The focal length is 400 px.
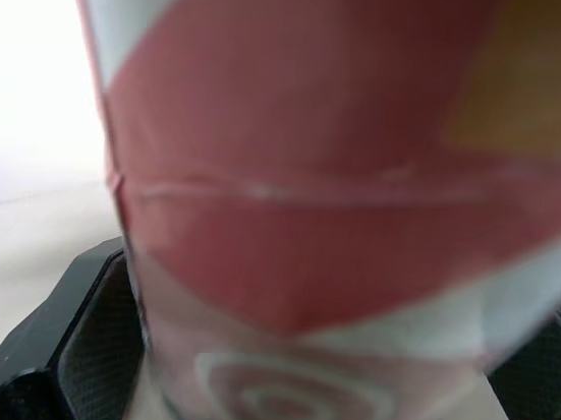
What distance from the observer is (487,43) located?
52mm

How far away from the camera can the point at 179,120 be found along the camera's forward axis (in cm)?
7.0

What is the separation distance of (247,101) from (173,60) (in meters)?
0.020

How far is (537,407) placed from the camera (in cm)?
6.8

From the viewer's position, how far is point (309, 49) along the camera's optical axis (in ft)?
0.174

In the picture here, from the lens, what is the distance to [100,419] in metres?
0.066

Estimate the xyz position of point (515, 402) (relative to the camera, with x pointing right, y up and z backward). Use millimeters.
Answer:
(42, -34, -71)

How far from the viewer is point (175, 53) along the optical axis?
68 millimetres

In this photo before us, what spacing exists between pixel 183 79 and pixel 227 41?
1.2 cm

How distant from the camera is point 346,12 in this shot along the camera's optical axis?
1.97 inches

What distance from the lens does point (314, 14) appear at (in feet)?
0.170

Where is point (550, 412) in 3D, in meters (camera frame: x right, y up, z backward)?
(0.045, -0.033, -0.066)

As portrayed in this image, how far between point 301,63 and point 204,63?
0.061ft

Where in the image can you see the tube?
(318, 185)

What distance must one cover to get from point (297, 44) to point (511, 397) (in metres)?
0.070
